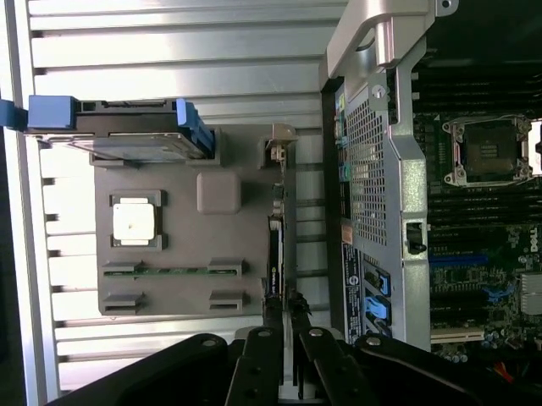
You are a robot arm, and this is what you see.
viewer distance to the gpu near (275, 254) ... 29 centimeters
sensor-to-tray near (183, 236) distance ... 36 centimeters
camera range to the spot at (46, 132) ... 21 centimeters
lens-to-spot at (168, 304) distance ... 36 centimeters
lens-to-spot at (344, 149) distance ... 33 centimeters
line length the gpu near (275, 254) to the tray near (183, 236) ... 12 centimeters
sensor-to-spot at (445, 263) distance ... 35 centimeters
